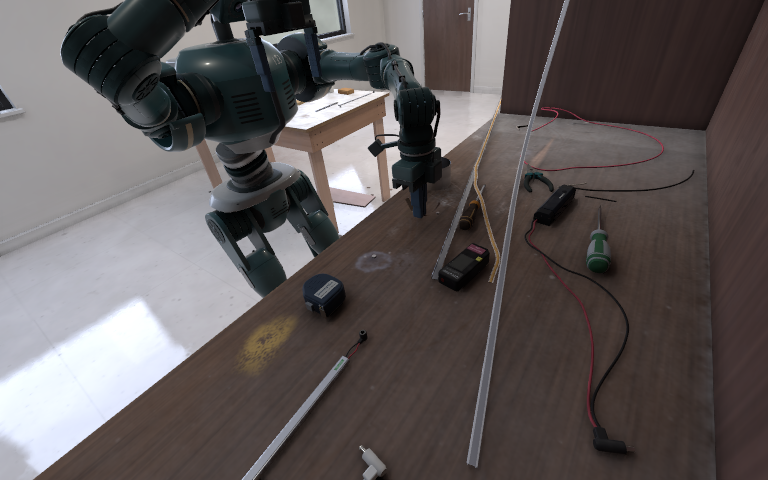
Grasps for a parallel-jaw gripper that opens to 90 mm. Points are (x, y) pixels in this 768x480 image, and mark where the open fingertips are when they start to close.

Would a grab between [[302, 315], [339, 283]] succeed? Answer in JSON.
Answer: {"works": true}

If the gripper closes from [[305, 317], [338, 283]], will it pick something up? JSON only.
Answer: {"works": true}

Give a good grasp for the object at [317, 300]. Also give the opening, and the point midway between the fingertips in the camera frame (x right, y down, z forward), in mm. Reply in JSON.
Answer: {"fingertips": [[300, 306], [350, 290]], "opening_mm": 86, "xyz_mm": [-96, 97, 565]}

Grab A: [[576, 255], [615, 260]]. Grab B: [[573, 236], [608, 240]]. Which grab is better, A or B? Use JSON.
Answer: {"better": "A", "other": "off_balance"}

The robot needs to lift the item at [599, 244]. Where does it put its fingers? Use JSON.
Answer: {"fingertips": [[579, 251], [614, 258]]}

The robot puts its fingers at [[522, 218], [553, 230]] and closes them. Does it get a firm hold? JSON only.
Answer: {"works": false, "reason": "slips"}

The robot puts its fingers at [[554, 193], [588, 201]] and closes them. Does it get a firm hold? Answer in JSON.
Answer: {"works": false, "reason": "off_balance"}

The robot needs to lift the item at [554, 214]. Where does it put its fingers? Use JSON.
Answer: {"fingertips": [[542, 201], [573, 210]]}

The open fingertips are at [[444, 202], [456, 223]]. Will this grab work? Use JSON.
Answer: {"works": false, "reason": "finger_hits_object"}

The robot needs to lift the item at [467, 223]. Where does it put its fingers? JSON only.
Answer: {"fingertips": [[453, 216], [486, 222]]}

